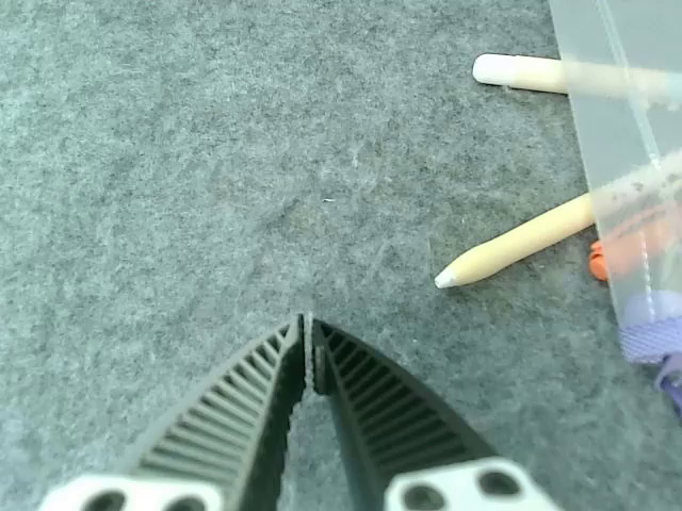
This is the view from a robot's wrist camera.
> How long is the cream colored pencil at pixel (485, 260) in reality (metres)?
0.06
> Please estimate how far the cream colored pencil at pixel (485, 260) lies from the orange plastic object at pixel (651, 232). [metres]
0.06
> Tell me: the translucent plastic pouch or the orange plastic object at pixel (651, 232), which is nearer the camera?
orange plastic object
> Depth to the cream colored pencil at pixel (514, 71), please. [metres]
0.19
